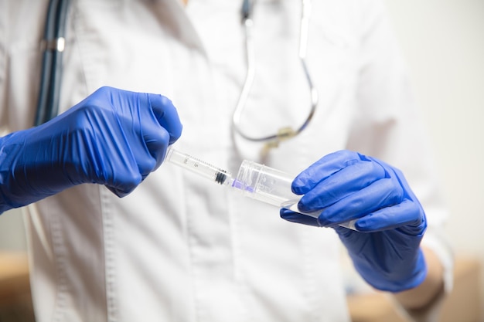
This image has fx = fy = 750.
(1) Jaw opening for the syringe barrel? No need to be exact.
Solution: 1 centimetre, roughly.
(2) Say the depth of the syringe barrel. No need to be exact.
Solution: I'd say 60 centimetres.
